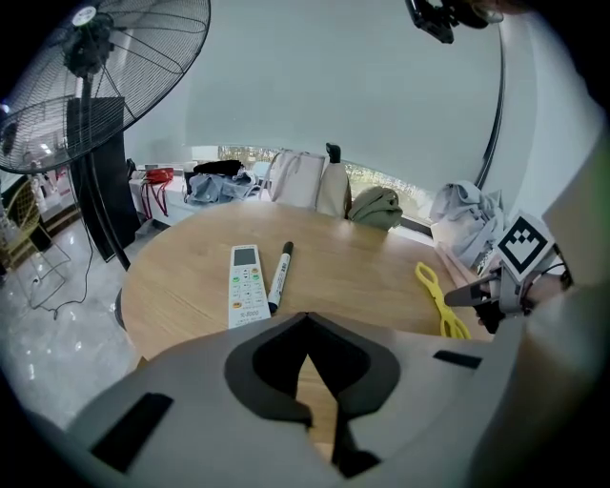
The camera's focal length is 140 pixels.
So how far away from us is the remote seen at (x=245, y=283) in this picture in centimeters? 17.2 cm
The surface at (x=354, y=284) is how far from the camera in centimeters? 23.2 cm
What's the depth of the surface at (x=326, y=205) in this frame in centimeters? 49.0 cm
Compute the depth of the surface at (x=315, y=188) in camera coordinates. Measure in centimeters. 46.0 cm
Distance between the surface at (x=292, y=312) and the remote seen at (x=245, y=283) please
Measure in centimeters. 7.1 cm
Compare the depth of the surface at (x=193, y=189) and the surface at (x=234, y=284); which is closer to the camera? The surface at (x=234, y=284)
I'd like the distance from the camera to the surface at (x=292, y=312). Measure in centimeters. 17.5 cm
